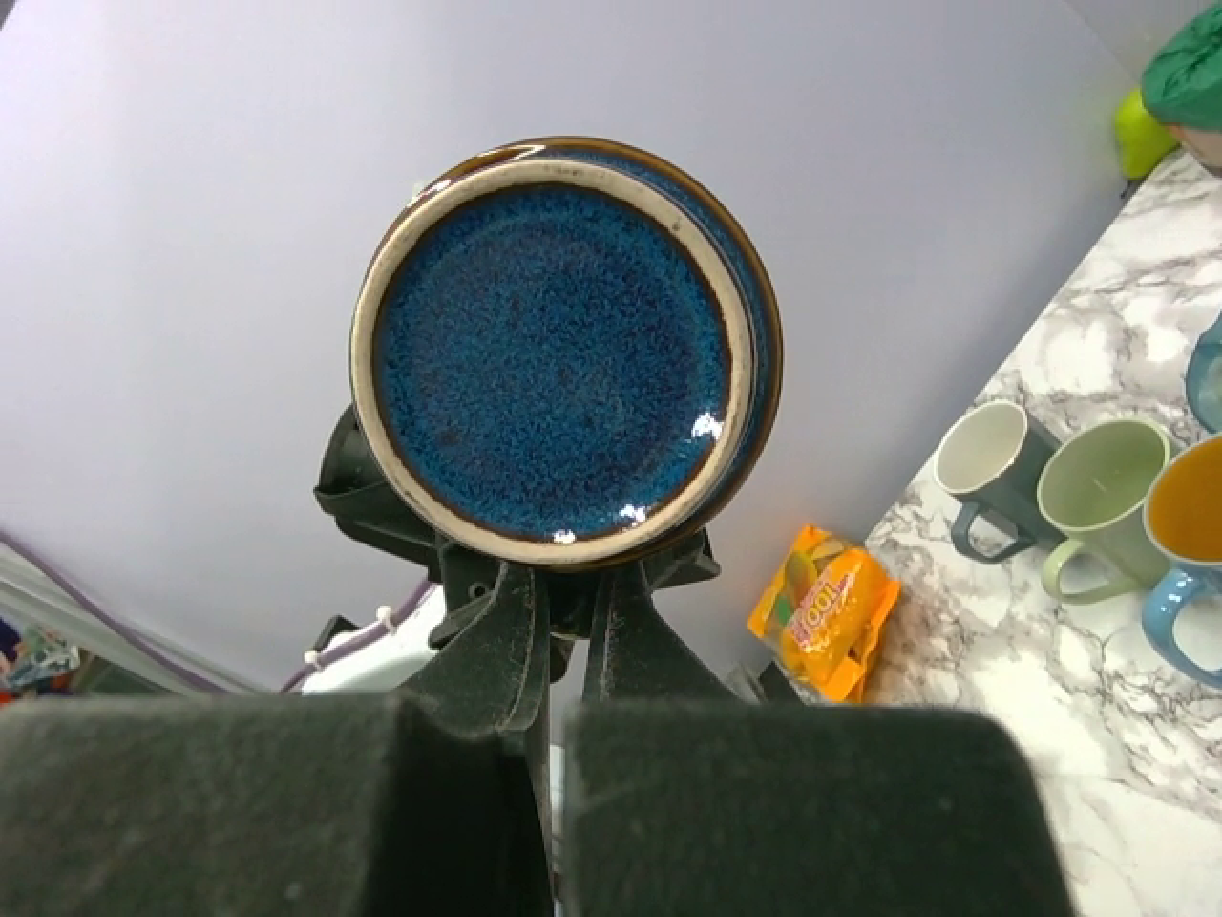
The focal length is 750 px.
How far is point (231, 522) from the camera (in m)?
0.74
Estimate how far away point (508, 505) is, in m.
0.10
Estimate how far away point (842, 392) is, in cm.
79.9
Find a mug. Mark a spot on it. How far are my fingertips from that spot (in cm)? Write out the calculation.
Where the fingertips would meet: pixel (585, 561), depth ≈ 14.9 cm
Mug: pixel (995, 453), depth ≈ 57.0 cm
Ahead = object depth − fingertip depth = 57.0 − 14.9 = 42.1 cm
Right of the fingertips ≈ 29.7 cm
Down from the fingertips ≈ -2.6 cm
Straight-line distance = √(ahead² + right² + down²) = √(42.1² + 29.7² + (-2.6)²) = 51.6 cm
